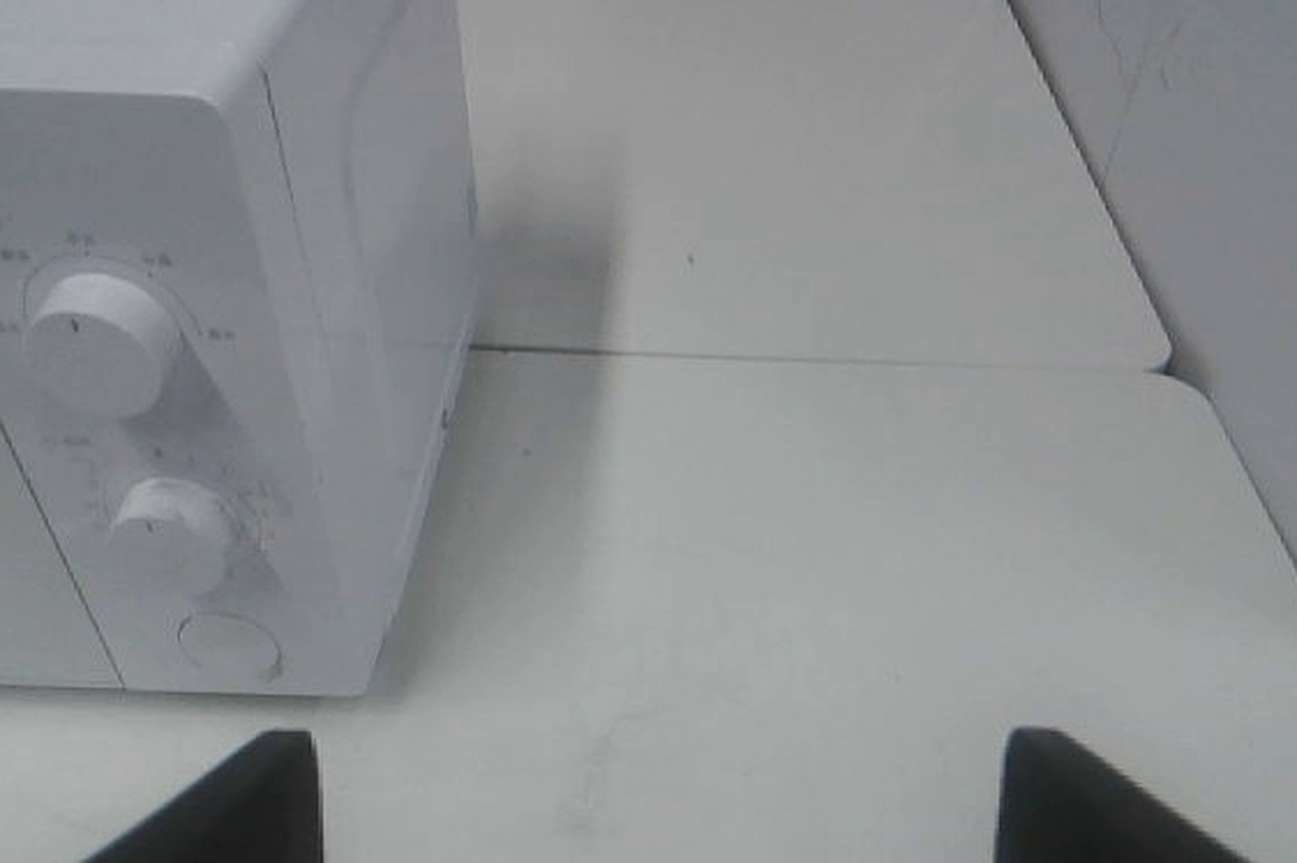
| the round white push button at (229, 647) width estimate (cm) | 3.5 |
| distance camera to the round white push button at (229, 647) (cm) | 41.9 |
